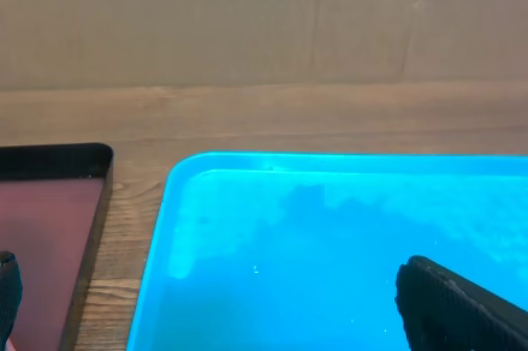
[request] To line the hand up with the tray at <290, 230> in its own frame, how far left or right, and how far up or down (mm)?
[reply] Move 68 millimeters to the right and 148 millimeters down.
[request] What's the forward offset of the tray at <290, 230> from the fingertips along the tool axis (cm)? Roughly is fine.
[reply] 19 centimeters forward.
